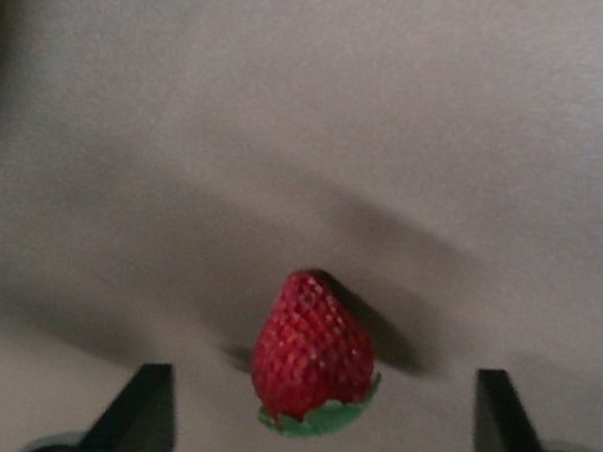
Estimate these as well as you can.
the strawberry near (312,352) width: 0.03 m
the strawberry near (312,352) depth (from camera): 0.15 m
